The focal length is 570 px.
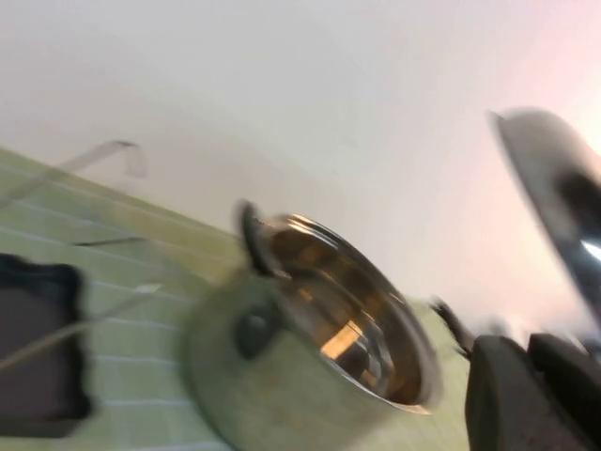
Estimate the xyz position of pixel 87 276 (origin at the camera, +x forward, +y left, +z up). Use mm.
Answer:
(495, 182, -37)

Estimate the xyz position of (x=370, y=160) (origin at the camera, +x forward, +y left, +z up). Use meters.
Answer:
(0.697, -0.090, 0.090)

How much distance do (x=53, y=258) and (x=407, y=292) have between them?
611 mm

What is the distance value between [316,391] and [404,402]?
113 mm

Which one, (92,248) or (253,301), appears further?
(92,248)

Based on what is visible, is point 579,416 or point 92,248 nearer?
point 579,416

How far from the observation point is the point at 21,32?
0.475 metres

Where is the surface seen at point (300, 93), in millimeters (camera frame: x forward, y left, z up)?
(594, -3, 147)

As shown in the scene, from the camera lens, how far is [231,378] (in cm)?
46.0

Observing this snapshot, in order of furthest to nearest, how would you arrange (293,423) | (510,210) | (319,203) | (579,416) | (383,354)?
(510,210) > (319,203) > (383,354) > (293,423) > (579,416)

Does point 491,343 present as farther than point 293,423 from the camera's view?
No

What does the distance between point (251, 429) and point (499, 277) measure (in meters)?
0.680

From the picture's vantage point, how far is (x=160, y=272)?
56.7 centimetres

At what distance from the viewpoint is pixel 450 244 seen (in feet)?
2.917

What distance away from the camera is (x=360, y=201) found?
74.6 centimetres

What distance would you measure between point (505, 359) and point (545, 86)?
27.16 inches

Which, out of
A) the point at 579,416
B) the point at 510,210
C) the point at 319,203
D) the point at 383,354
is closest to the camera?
the point at 579,416

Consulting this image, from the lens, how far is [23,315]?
1.373 feet

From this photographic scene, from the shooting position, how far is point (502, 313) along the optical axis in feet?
3.660

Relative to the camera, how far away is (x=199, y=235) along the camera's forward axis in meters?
0.668

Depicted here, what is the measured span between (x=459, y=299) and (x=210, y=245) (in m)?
0.539

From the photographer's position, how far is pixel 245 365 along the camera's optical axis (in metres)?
0.454

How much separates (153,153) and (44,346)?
25.1 cm
